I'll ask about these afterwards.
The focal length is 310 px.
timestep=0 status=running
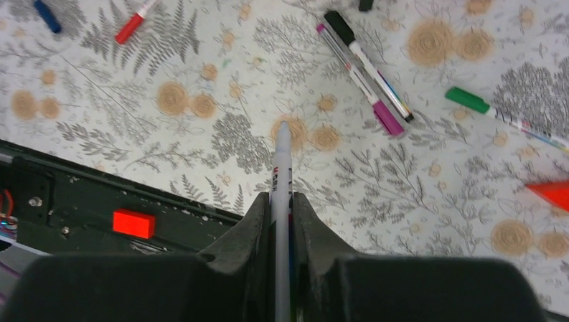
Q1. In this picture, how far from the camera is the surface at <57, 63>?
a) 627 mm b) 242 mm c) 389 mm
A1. c)

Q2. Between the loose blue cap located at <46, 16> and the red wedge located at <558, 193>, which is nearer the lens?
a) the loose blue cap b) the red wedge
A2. b)

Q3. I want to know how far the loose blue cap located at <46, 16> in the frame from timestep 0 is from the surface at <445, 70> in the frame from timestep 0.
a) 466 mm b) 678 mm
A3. a)

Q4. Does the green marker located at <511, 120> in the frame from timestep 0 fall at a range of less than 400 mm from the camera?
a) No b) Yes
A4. b)

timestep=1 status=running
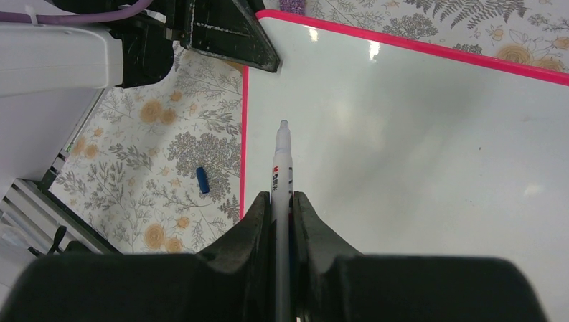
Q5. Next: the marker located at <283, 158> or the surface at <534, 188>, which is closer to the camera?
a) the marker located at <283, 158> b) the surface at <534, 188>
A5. a)

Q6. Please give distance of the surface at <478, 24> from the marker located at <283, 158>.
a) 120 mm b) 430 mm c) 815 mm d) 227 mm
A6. b)

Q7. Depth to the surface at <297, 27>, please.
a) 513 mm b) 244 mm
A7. b)

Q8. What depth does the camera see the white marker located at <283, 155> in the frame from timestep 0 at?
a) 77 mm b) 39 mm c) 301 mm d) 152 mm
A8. d)

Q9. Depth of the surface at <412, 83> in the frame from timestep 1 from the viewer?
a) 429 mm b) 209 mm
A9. b)

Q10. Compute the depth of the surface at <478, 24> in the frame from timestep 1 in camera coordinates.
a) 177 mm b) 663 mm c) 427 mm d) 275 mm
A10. c)

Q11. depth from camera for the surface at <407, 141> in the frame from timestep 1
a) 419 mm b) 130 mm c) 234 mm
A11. c)

